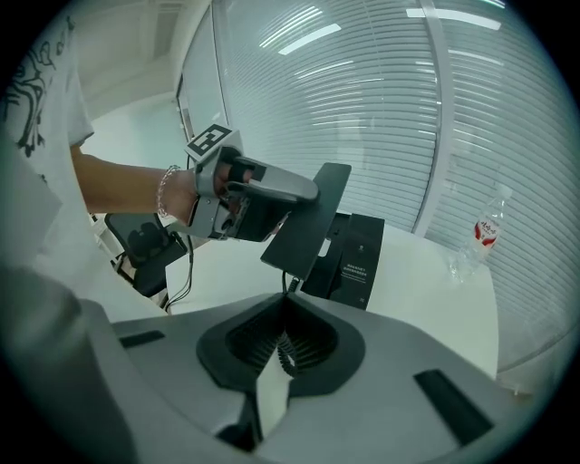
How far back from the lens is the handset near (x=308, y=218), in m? ~0.148 meters
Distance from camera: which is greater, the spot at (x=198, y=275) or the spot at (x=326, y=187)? The spot at (x=198, y=275)
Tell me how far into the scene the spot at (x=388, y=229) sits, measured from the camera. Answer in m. ~0.366 meters
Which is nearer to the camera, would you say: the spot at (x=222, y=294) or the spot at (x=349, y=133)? The spot at (x=222, y=294)
